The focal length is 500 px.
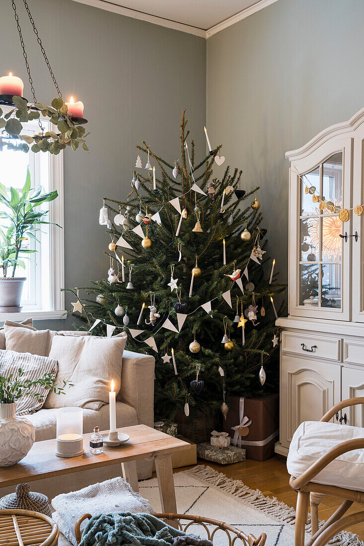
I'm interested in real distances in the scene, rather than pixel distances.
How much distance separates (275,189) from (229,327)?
1.16m

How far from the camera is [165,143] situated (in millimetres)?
4043

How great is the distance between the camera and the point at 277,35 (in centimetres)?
358

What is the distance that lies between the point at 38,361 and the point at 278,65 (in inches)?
102

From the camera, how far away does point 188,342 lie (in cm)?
311

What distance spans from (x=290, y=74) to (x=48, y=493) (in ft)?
9.79

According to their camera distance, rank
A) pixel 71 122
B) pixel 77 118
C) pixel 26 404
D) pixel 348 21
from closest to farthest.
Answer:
pixel 71 122
pixel 77 118
pixel 26 404
pixel 348 21

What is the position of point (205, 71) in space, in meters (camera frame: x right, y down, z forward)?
(0.20, -1.72, 4.28)

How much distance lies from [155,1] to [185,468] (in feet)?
10.8

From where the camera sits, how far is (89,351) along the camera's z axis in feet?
8.95

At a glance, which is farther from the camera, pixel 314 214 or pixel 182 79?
pixel 182 79

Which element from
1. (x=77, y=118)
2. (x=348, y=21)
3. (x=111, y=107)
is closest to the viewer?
(x=77, y=118)

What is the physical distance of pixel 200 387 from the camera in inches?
110

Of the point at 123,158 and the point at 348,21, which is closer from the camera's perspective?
the point at 348,21

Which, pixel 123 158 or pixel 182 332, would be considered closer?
pixel 182 332

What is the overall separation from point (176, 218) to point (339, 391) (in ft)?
4.37

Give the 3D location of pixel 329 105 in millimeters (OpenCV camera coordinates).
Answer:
(933, -1060, 3162)

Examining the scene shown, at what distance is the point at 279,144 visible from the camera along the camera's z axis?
11.7ft

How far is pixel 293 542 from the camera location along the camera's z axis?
6.67 ft

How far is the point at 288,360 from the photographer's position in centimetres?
295

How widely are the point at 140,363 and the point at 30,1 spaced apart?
260 centimetres

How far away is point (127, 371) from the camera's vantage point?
2682 mm

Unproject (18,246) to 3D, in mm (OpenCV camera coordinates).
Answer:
(-1063, -170, 3252)
